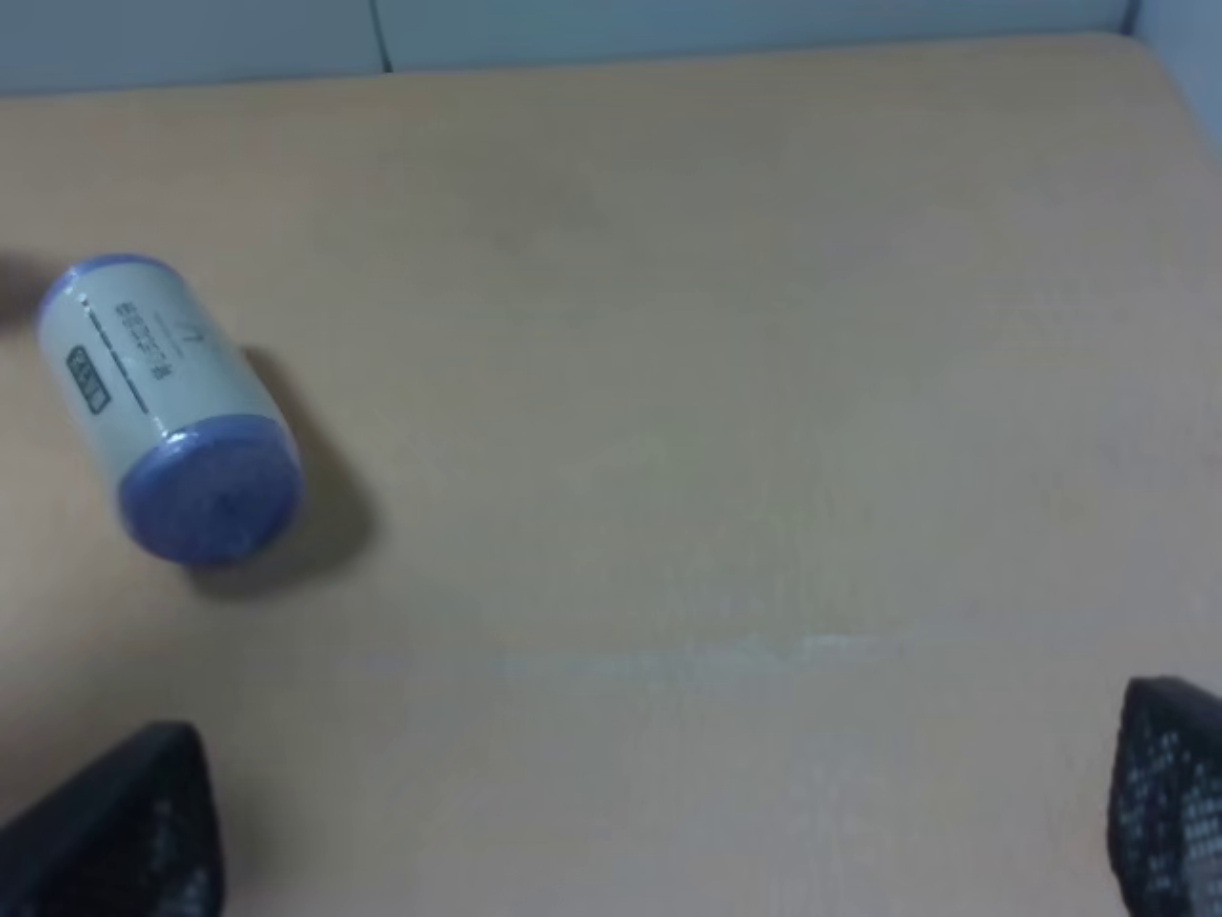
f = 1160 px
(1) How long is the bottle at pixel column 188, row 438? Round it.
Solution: about 13 centimetres
